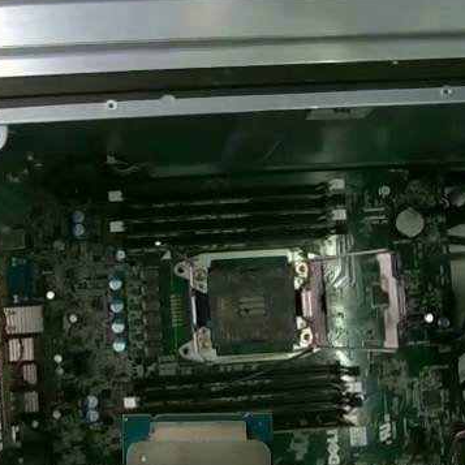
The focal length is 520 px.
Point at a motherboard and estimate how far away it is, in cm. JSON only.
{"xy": [289, 296], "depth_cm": 35.3}
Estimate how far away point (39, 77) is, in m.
0.204
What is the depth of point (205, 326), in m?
0.351
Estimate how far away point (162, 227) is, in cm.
35.3
